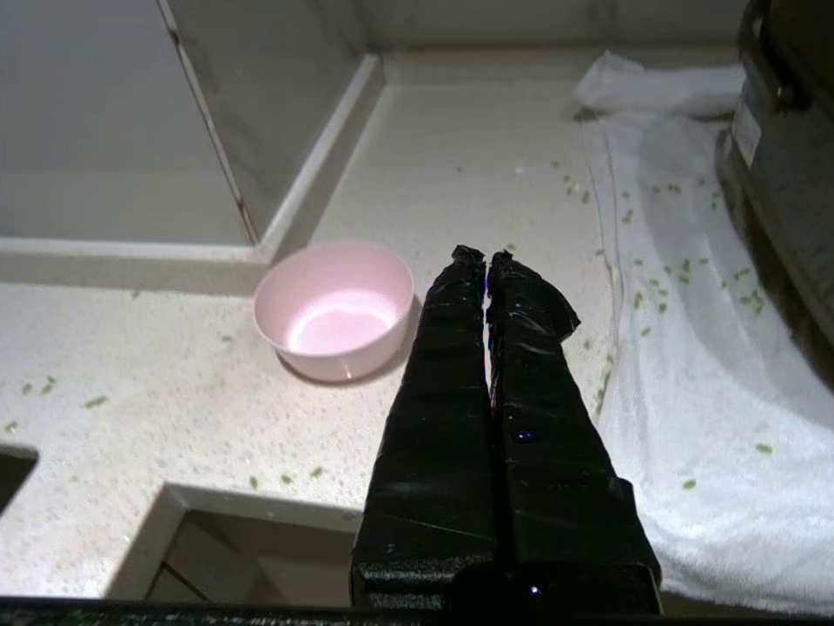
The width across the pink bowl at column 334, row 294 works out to 0.114 metres.
